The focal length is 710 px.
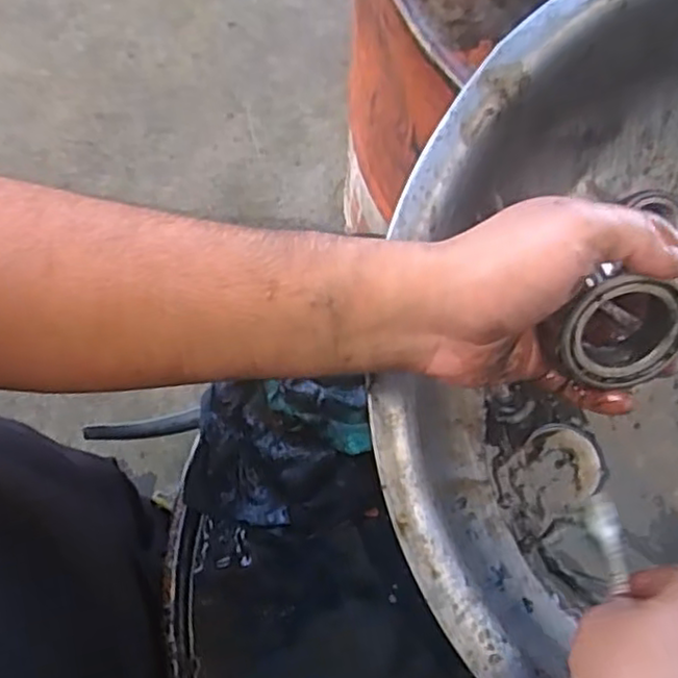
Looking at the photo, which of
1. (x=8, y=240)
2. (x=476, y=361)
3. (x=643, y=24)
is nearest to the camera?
(x=8, y=240)

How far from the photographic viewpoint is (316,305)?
306 mm

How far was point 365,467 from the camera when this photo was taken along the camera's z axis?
49.7 cm

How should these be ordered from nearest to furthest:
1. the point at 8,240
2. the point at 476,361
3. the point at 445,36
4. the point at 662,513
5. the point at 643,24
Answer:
the point at 8,240 < the point at 476,361 < the point at 643,24 < the point at 662,513 < the point at 445,36

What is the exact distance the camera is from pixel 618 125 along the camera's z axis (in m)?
0.54

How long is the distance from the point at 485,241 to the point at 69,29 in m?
1.58

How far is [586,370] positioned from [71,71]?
5.047 feet

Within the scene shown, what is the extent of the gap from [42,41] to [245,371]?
1.55 meters

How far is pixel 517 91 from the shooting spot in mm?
413

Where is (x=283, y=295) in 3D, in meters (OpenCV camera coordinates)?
(-0.023, -0.017, 0.303)

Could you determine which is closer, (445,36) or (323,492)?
(323,492)

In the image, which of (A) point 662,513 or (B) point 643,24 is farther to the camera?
(A) point 662,513

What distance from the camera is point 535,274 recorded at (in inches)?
11.51

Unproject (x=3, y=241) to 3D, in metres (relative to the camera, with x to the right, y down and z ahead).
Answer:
(-0.135, -0.038, 0.287)

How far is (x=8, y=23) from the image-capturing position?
1596mm

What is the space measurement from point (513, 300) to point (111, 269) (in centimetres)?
16.5

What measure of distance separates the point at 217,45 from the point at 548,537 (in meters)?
1.46

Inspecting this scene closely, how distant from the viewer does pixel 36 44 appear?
1.59 meters

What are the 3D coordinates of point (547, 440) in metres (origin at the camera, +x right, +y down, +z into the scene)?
(0.149, 0.074, 0.511)

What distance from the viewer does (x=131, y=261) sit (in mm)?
296

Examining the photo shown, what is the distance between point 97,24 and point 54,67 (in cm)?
13.2

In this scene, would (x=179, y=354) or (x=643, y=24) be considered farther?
(x=643, y=24)

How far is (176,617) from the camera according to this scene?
0.45 m
